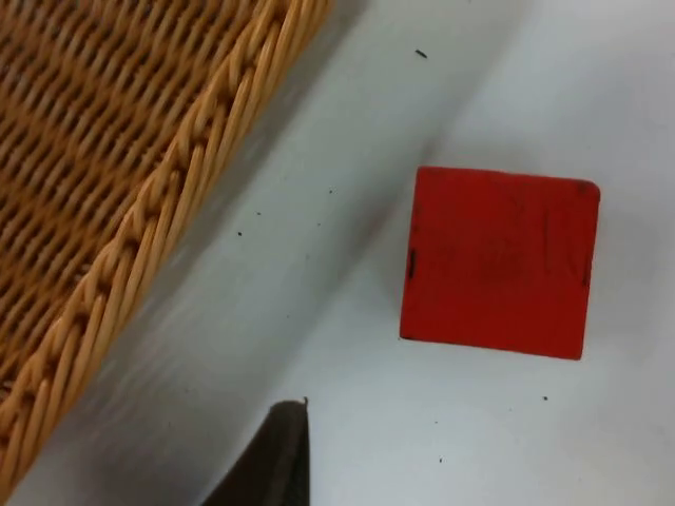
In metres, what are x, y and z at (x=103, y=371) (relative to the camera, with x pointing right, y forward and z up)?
(-0.086, 0.240, -0.037)

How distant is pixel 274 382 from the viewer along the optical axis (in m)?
0.233

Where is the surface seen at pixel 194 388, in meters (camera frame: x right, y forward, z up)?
(-0.052, 0.236, -0.043)

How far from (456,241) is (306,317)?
7.5 centimetres

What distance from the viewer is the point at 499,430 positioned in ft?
0.734

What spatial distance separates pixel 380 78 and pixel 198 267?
0.308ft

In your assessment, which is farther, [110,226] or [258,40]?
[110,226]

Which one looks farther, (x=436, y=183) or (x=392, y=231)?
(x=392, y=231)

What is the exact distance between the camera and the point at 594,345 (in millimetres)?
220

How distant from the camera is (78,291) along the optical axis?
175mm

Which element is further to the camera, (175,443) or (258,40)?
(175,443)

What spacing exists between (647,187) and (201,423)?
0.176 m

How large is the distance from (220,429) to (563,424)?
0.120 m

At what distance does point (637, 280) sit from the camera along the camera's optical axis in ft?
0.717

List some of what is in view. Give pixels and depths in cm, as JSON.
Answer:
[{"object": "red cube", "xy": [496, 263], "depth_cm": 17.4}, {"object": "wicker basket", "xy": [159, 211], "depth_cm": 17.2}]

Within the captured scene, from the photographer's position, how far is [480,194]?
17.5 cm

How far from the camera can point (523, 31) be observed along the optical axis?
222mm

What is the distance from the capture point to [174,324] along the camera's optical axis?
237mm
